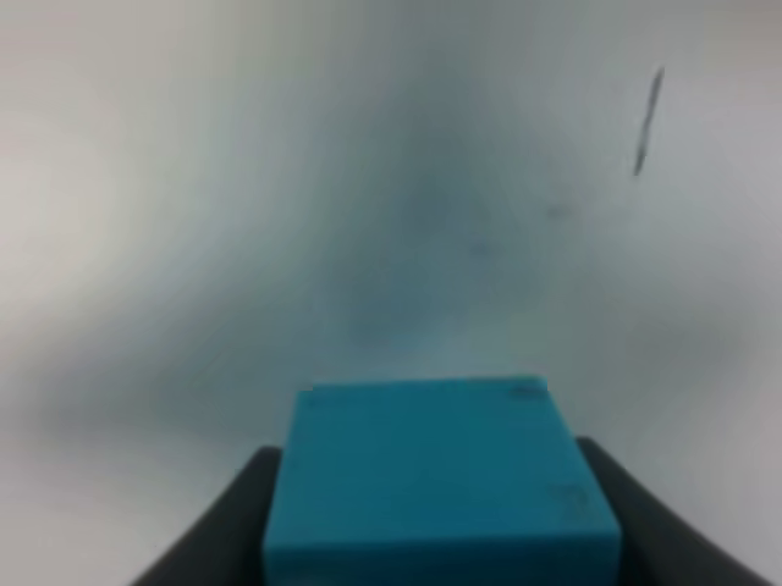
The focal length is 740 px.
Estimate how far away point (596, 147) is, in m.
0.153
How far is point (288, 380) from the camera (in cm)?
15.3
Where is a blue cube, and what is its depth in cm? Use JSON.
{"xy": [428, 482], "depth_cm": 10.4}
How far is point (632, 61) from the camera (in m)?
0.150
